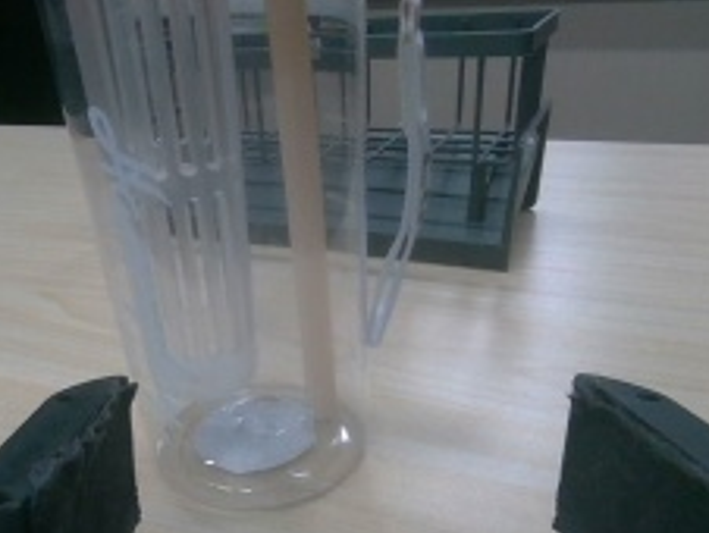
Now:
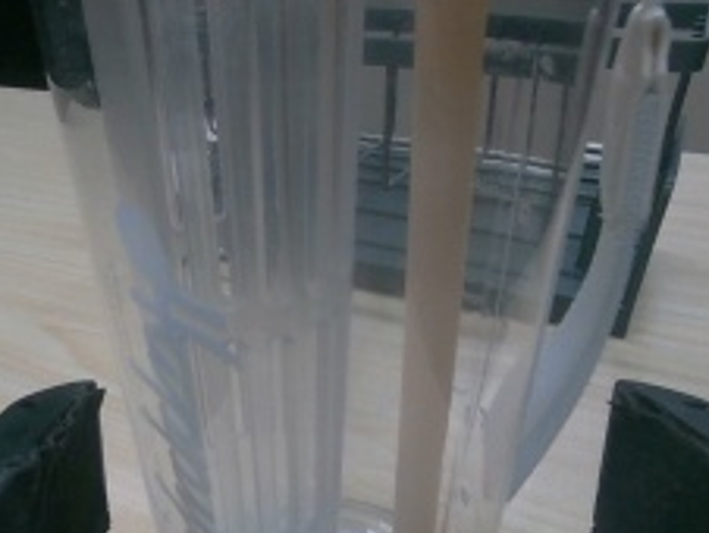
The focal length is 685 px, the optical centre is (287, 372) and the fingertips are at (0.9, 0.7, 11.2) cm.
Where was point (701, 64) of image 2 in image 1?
[531, 48]
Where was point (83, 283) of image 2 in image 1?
[72, 262]
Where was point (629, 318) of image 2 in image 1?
[507, 257]
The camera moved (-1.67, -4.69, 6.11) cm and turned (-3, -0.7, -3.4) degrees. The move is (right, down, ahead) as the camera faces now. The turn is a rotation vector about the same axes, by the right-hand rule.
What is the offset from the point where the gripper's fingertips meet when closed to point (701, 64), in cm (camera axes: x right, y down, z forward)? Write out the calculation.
In image 1: (531, 48)
Lens distortion: small
With the camera's turn undone = (531, 48) rotated by (3, 0.7, 3.4) degrees = (568, 17)
Disparity in x = 568 - 701 = -133 px
Pixels from centre = 568 - 287 = 281 px
Depth = (focal length × move right - pixels from centre × move ahead) / disparity = (685 × (-1.67) - 281 × 6.11) / (-133) = (-1143.95 - 1716.91) / (-133) = -2860.86 / (-133) = 21.5 cm
Right of the camera ≈ 13.1 cm
Down from the camera ≈ -9.8 cm
From the fingertips = (right, down, depth) - fingertips = (13.1, -9.8, 21.5) - (0.9, 0.7, 11.2) = (12.2, -10.5, 10.3) cm
Is that point where the fingertips would close? no
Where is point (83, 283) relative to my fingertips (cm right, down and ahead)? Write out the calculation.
In image 1: (72, 262)
Lens distortion: small
With the camera's turn undone = (72, 262) rotated by (3, 0.7, 3.4) degrees = (87, 213)
Disparity in y = 213 - 283 = -70 px
Pixels from centre = 213 - 372 = -159 px
Depth = (focal length × move down - pixels from centre × move ahead) / disparity = (685 × (-4.69) - (-159) × 6.11) / (-70) = (-3212.65 - (-971.49)) / (-70) = -2241.16 / (-70) = 32.0 cm
Right of the camera = (x - centre x) × depth / focal length = (83 - 287) × 32.0 / 685 = -9.5 cm
Down from the camera = (y - centre y) × depth / focal length = (283 - 372) × 32.0 / 685 = -4.2 cm
From the fingertips = (right, down, depth) - fingertips = (-9.5, -4.2, 32.0) - (0.9, 0.7, 11.2) = (-10.4, -4.9, 20.8) cm
Is that point where the fingertips would close? no
